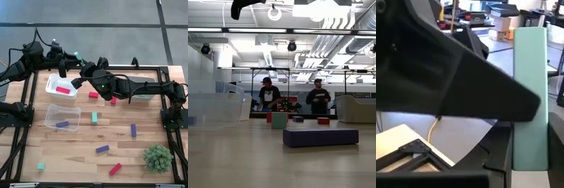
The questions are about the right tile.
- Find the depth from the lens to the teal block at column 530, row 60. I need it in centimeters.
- The camera is 9.9 cm from the teal block at column 530, row 60.
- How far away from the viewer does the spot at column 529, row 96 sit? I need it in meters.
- Roughly 0.092 m from the viewpoint.
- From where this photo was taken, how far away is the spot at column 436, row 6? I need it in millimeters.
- The camera is 123 mm from the spot at column 436, row 6.
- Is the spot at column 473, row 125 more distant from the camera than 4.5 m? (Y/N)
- N.
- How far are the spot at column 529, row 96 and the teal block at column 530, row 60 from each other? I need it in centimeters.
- Estimated: 1.8 cm.
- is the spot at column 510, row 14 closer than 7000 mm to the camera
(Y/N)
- Y.
